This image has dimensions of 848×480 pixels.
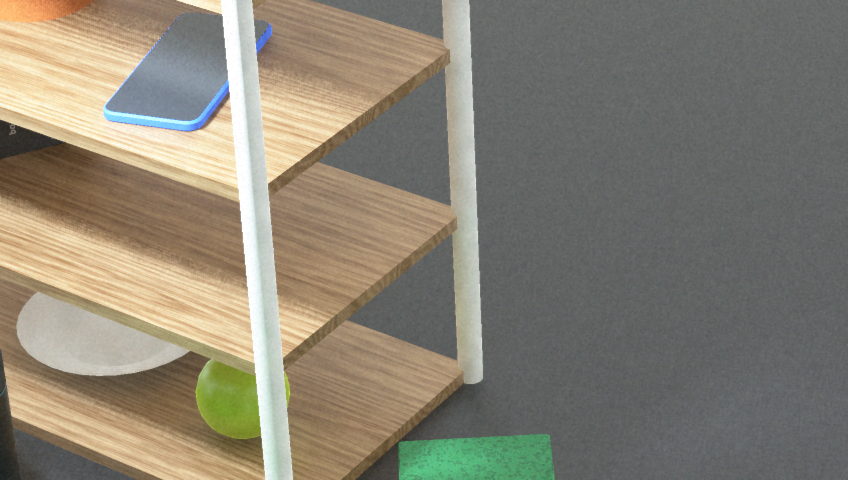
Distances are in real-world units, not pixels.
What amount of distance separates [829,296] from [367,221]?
41.7cm

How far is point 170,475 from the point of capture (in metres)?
2.085

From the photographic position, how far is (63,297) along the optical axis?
6.711ft

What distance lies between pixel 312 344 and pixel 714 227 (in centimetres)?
51.2

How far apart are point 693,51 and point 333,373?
2.032 feet

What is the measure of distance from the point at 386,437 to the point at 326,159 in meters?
0.440

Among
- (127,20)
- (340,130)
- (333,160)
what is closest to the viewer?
(340,130)

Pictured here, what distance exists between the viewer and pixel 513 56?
2.634 m

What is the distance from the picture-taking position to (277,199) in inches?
84.08

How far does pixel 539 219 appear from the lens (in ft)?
7.833

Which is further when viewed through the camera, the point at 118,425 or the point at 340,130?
the point at 118,425

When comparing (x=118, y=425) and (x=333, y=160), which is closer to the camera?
(x=118, y=425)

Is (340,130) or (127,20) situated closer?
(340,130)

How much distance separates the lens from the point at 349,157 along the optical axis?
8.166ft

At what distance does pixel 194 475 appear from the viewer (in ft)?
6.835

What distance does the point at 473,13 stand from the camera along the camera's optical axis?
271.1 centimetres

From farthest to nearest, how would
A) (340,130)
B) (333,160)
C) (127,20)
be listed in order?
(333,160)
(127,20)
(340,130)

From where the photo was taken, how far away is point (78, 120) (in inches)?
77.18

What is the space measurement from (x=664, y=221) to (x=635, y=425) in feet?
0.969

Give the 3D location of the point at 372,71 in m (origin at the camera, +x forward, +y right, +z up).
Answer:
(2.002, -0.037, 0.123)

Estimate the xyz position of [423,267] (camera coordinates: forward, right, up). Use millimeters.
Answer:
(2331, 0, -23)

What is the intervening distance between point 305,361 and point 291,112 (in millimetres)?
309

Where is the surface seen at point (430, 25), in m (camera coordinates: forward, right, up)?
(2.694, 0.006, 0.210)
